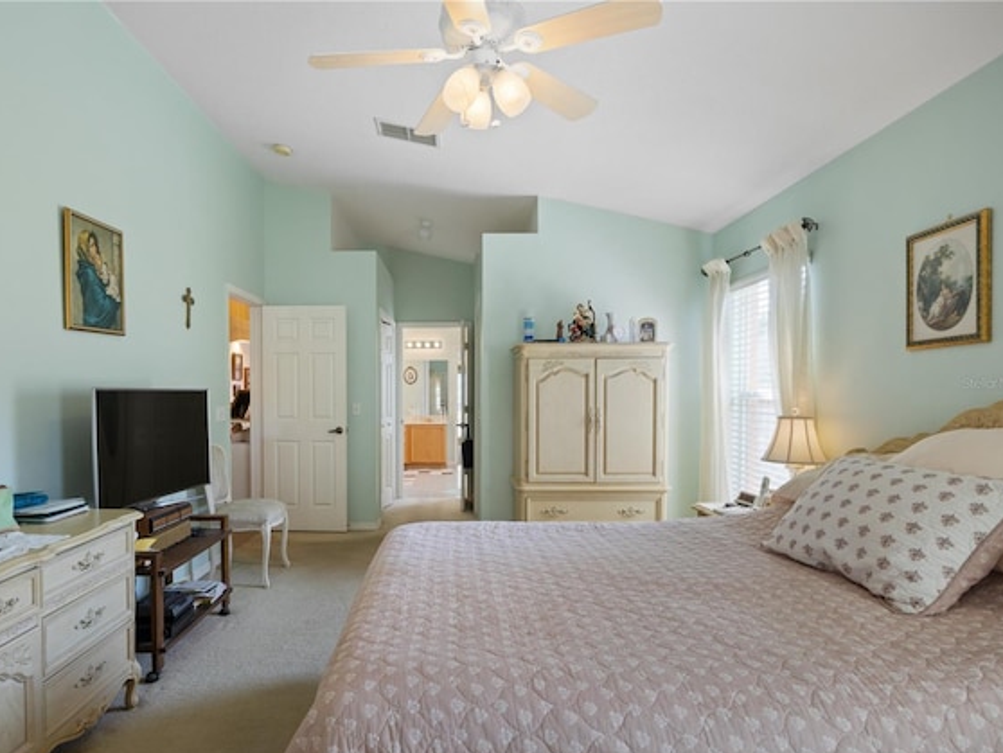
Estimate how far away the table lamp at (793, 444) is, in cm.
267.0
